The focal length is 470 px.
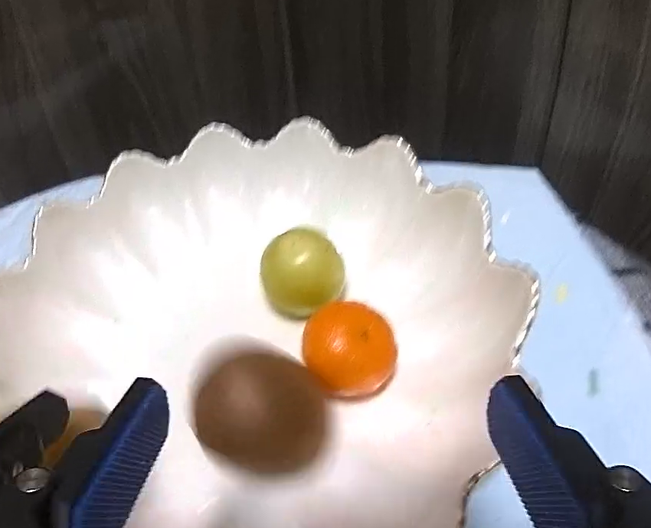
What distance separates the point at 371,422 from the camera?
0.224 meters

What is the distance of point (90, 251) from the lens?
10.85 inches

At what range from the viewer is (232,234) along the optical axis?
310mm

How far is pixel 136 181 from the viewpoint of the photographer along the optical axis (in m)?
0.292

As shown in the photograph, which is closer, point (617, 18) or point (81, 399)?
point (81, 399)

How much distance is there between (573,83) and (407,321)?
0.243 meters

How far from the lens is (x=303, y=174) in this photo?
30.2cm

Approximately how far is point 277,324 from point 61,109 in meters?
0.382

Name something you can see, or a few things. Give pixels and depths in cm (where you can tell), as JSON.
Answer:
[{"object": "blurred brown kiwi", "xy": [260, 412]}, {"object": "orange tangerine", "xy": [350, 350], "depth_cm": 21.9}]

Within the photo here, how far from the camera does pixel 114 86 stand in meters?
0.480

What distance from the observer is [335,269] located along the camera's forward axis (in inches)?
9.91

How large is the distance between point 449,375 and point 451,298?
0.139 ft

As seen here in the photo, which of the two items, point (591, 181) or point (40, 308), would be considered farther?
point (591, 181)

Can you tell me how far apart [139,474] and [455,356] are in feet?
0.556

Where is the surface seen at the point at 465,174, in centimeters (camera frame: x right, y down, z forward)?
(11.5, -7.3, 37.2)

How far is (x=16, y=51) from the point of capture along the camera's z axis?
0.378 meters

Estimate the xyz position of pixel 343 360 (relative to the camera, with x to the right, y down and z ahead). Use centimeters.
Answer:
(0.8, 4.5, 21.9)

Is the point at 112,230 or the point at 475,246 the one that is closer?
the point at 475,246
